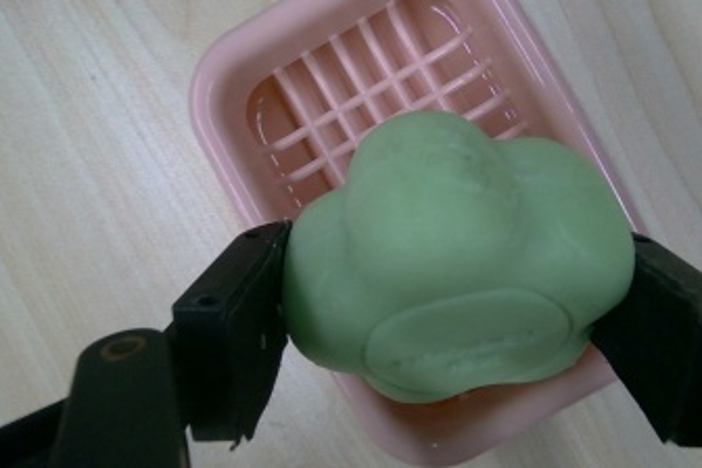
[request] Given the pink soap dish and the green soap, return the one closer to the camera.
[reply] The green soap.
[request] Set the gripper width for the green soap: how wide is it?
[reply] Around 5.6 centimetres.
